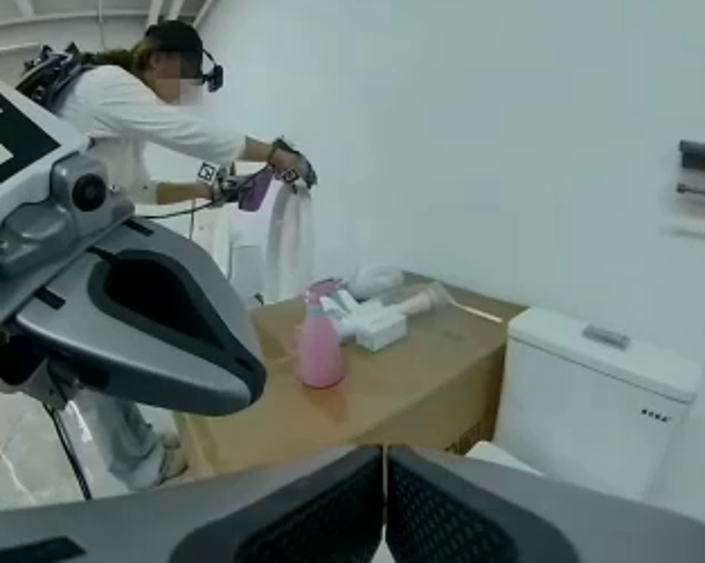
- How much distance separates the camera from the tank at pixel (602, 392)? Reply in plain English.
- The estimated depth of the tank at pixel (602, 392) from the camera is 0.482 m.
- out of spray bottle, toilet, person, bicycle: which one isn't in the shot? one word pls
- Bicycle
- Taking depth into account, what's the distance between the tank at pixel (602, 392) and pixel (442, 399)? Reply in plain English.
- Going straight from the tank at pixel (602, 392) to pixel (442, 399) covers 0.291 m.
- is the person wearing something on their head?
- Yes, a dark cap
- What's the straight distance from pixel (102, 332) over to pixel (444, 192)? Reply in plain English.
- Between pixel (102, 332) and pixel (444, 192), the distance is 0.999 m.
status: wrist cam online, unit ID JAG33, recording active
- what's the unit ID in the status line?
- It's JAG33
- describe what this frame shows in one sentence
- A person in a cap and white top stands by a brown box with a spray bottle and other items on it, next to a white toilet, with gray gripper parts in the foreground.
